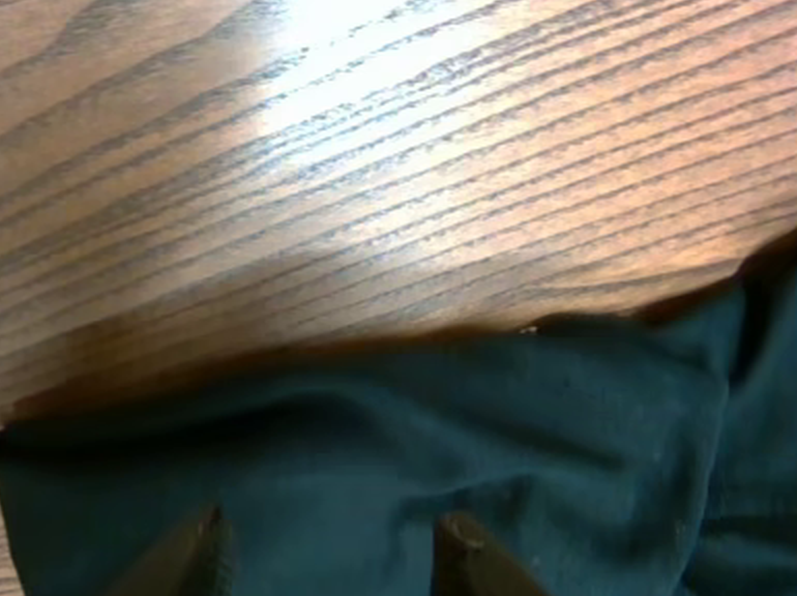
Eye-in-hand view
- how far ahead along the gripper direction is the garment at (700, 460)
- about 11.7 cm
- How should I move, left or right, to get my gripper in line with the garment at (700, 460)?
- right
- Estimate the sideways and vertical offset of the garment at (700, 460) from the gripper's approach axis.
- right 13.1 cm and down 8.4 cm
